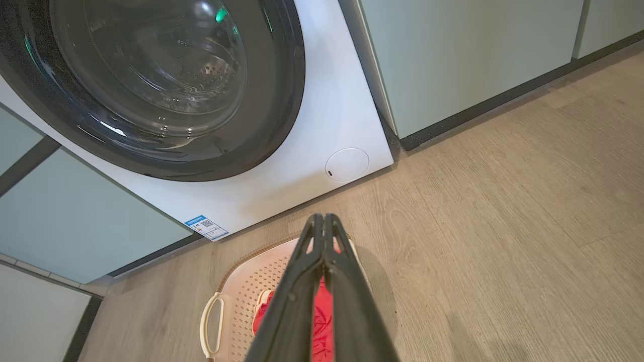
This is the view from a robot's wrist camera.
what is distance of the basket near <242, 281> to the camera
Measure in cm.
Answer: around 51.4 centimetres
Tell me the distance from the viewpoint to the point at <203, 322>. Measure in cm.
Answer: around 45.0 centimetres
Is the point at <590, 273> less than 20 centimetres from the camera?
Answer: no
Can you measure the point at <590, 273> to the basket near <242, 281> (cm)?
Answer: around 60.8 centimetres
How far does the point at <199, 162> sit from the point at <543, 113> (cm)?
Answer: around 81.4 centimetres
